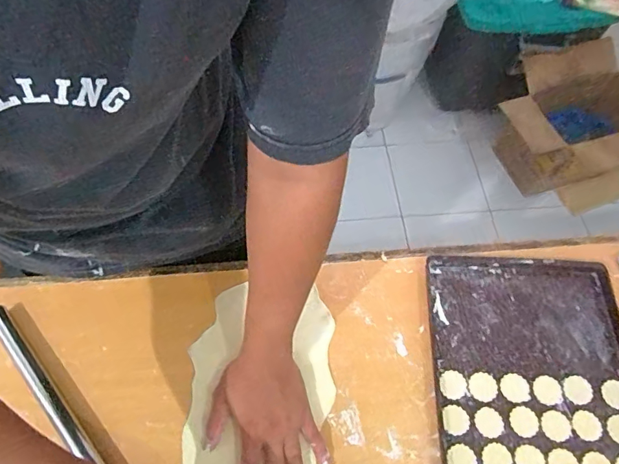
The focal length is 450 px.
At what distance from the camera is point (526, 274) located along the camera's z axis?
24.59 inches

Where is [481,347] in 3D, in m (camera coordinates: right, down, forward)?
(0.217, 0.148, 0.570)

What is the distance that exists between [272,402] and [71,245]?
11.16 inches

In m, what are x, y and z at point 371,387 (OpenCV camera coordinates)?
(0.076, 0.193, 0.544)

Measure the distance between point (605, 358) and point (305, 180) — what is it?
480 mm

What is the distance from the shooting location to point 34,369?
0.515 m

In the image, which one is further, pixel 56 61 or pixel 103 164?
pixel 103 164

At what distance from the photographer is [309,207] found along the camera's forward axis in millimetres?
374

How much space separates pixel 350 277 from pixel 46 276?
41.0 cm

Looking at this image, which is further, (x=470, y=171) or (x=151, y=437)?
(x=470, y=171)

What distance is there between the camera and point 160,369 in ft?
1.748

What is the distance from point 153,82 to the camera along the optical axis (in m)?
0.261

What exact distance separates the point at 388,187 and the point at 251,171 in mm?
1224

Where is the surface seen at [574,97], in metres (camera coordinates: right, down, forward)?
(0.843, -0.423, 1.517)

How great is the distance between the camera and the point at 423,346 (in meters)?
0.570

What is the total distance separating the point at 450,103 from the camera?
1713 mm

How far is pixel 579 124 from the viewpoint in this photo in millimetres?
1468

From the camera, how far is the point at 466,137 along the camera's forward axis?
1687 mm

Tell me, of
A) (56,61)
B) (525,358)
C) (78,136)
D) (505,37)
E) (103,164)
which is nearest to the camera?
(56,61)

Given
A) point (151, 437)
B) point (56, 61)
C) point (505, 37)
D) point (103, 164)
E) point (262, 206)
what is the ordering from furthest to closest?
1. point (505, 37)
2. point (151, 437)
3. point (262, 206)
4. point (103, 164)
5. point (56, 61)

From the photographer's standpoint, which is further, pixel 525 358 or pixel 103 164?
pixel 525 358

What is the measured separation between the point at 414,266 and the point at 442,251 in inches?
1.92

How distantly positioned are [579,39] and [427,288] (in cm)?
130.2
